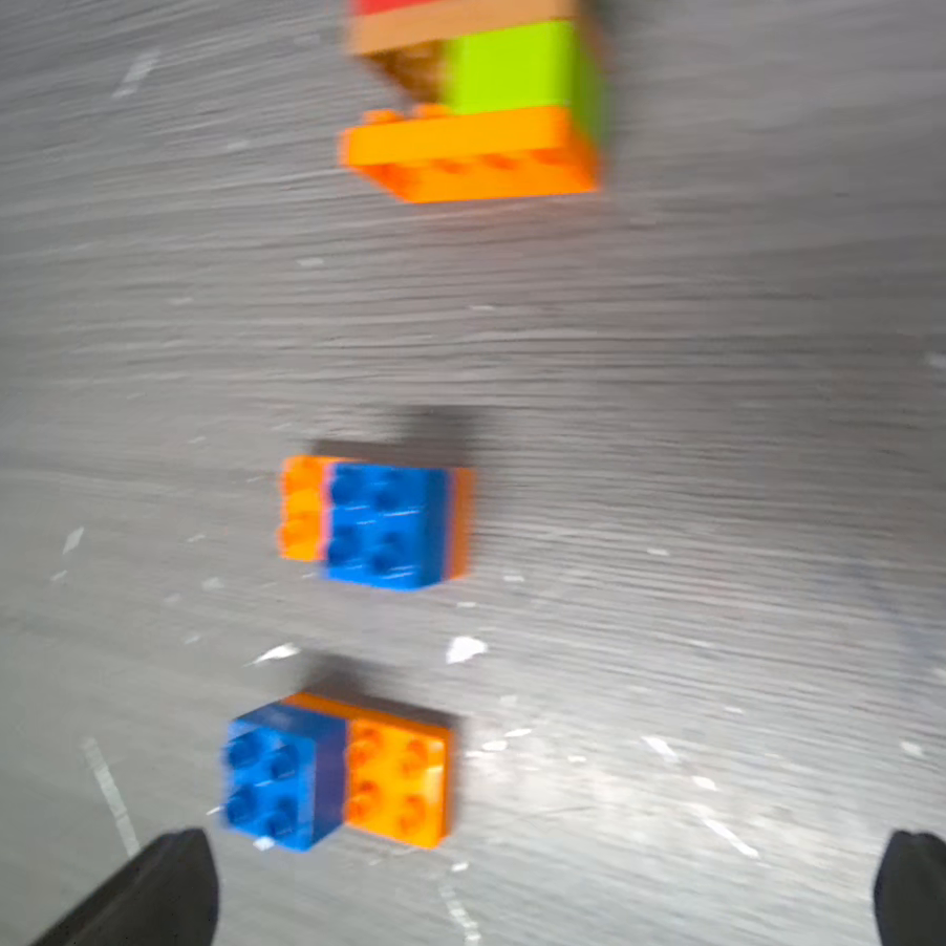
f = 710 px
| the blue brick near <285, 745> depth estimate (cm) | 21 |
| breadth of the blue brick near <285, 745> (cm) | 4 |
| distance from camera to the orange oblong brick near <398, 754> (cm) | 22 |
